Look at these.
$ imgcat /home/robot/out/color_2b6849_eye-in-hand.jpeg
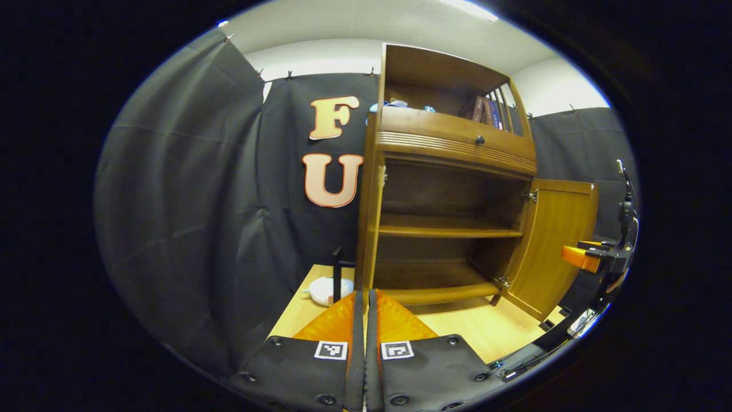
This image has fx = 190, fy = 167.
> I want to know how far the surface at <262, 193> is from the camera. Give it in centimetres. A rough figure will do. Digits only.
91
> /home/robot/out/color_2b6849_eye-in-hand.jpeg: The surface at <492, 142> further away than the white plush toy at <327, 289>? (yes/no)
no
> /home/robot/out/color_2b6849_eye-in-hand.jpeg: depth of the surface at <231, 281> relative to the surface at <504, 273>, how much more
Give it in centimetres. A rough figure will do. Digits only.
14
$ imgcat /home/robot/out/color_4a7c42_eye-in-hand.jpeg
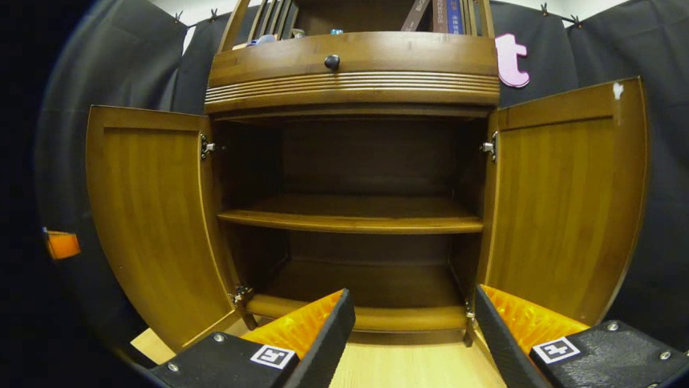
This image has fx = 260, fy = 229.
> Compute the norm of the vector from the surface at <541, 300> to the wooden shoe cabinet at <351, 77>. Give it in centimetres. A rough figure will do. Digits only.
49
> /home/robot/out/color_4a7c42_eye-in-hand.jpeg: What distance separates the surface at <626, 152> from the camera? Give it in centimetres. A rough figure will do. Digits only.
11
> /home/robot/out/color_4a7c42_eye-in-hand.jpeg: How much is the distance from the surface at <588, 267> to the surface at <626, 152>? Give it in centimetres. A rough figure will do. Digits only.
14
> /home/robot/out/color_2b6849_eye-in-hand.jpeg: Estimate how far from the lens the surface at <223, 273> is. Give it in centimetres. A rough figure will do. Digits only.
63
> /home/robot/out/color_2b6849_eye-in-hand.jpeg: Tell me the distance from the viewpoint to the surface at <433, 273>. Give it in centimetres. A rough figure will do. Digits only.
76
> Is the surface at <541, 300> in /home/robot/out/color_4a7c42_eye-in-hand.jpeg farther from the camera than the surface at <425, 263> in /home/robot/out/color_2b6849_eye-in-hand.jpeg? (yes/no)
no
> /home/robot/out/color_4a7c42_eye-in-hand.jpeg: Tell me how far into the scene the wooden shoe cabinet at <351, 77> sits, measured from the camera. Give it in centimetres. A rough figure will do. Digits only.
40
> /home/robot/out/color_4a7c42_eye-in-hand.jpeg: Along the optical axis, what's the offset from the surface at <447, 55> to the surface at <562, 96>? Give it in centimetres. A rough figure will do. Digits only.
-18
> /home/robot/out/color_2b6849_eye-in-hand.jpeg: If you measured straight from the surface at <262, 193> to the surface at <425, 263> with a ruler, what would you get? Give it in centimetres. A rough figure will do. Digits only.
99
